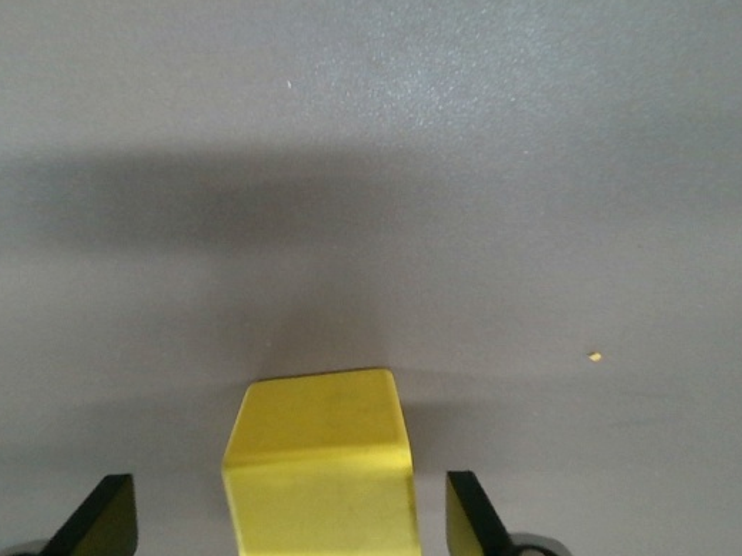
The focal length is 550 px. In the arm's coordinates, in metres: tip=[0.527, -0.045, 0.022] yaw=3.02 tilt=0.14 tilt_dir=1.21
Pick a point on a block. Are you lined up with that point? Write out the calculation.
Block: pixel (324, 503)
Spot straight below the gripper: (291, 485)
Gap right in the picture ≈ 0.011 m
Gap up in the picture ≈ 0.007 m (as if seen from straight overhead; perspective puts the point's pixel below the landing spot)
Picture right, in the arm's axes = (cos(yaw), sin(yaw)) = (cos(3.02), sin(3.02)) = (-0.993, 0.121)
Picture up, in the arm's axes = (-sin(yaw), cos(yaw)) = (-0.121, -0.993)
Move = gap right × picture right + gap up × picture up = 0.011 × (-0.993, 0.121) + 0.007 × (-0.121, -0.993) = (-0.012, -0.006) m
Goal = tip + move = (0.527, -0.045) + (-0.012, -0.006) = (0.515, -0.051) m
Length of the move = √((-0.012)² + (-0.006)²) = 0.013 m
Lined up (within 0.02 m)? 0.013 < 0.02, so yes
